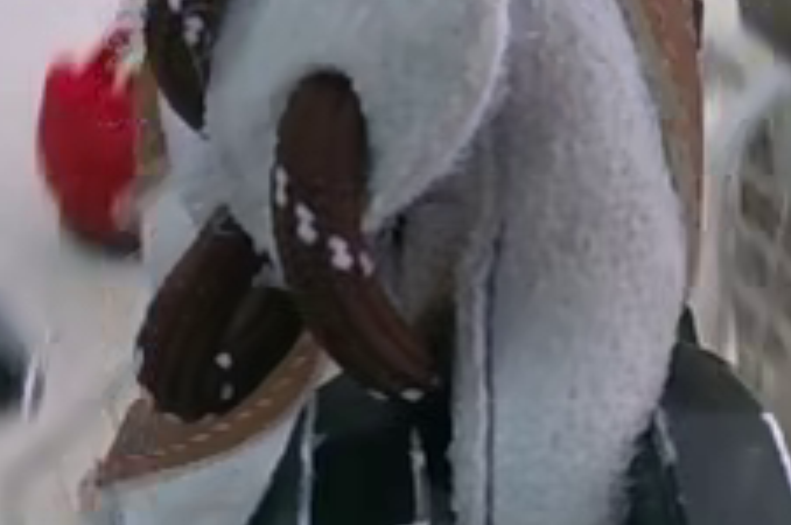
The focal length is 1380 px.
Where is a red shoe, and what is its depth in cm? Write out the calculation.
Pixel: (89, 117)
Edges: (89, 57), (89, 246)
Apparent size = 246 - 57 = 189 px
Actual size ≈ 6.7 cm
Depth = focal length × actual size / apparent size = 1380 × 6.7 / 189 = 48.9 cm
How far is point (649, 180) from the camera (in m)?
0.073
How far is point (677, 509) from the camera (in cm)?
6.6
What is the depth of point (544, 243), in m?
0.071
